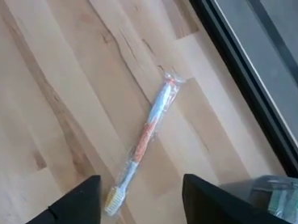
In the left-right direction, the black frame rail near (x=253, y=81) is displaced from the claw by 16cm right.
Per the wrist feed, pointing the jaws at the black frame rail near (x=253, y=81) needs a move up.
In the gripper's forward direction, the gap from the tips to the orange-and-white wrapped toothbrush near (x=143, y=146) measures 20cm.
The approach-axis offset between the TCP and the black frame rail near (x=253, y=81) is 26cm.
